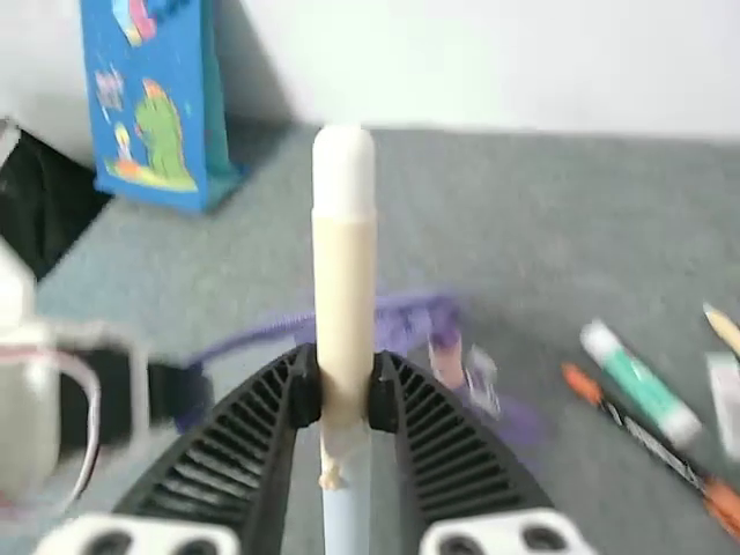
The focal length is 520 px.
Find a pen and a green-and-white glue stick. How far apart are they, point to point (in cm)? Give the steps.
Pen: at (720, 500), depth: about 28.2 cm
Green-and-white glue stick: at (674, 419), depth: about 30.8 cm
Gap across the image: about 3.9 cm
Depth gap = 30.8 - 28.2 = 2.6 cm
Total distance = sqrt(gap across the image^2 + depth gap^2) = sqrt(3.9^2 + 2.6^2) = 4.7 cm
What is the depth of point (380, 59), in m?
0.517
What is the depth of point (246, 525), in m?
0.078
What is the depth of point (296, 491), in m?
0.365
